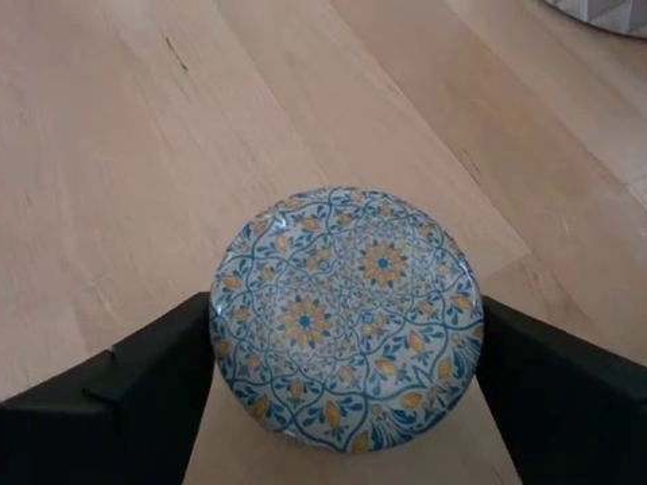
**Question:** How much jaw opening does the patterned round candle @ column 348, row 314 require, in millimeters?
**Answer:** Roughly 60 mm.

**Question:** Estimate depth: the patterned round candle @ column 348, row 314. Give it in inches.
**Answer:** Approximately 3.8 in.

